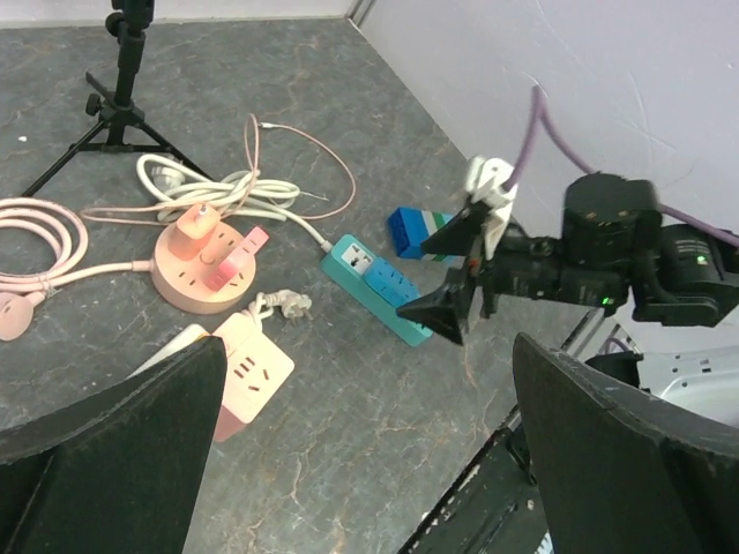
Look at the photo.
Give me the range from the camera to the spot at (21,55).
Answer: about 545 mm
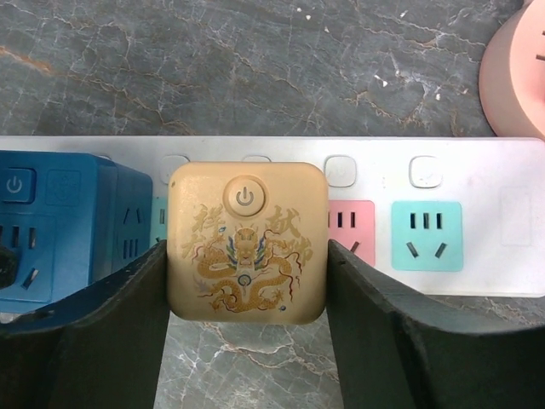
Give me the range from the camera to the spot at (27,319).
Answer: about 71 mm
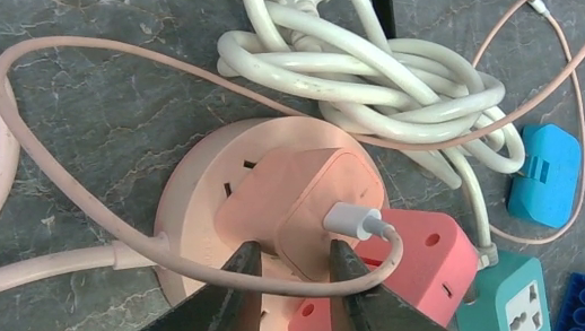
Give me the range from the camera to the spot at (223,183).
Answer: about 176 mm
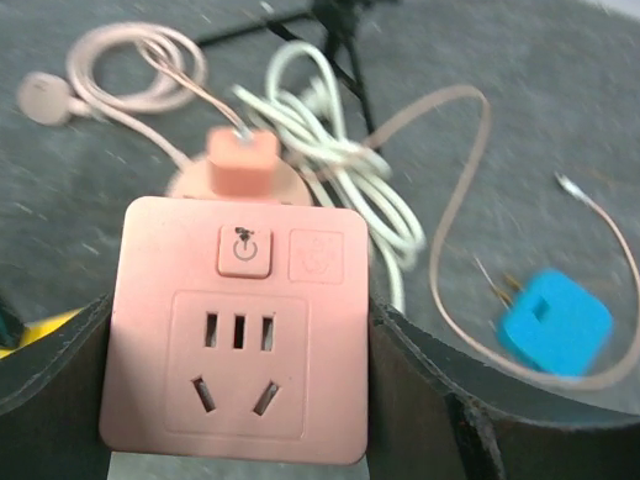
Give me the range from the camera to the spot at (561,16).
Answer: about 512 mm
